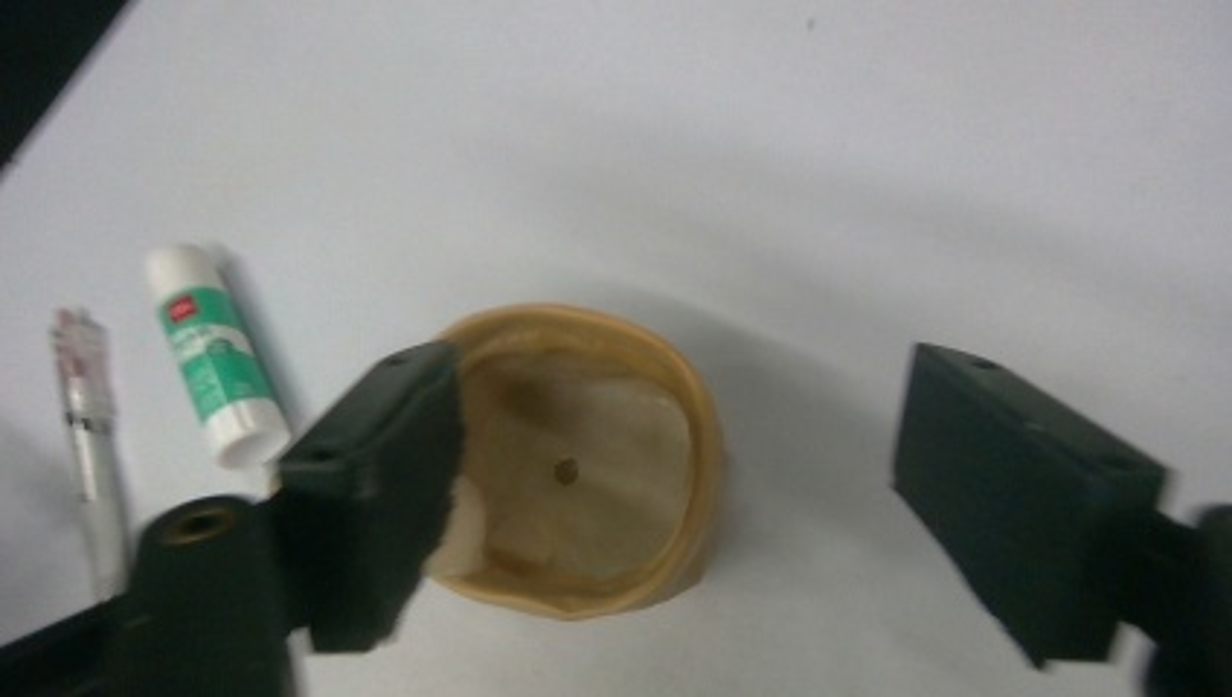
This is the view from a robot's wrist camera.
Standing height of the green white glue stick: 0.025 meters
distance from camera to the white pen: 0.270 meters
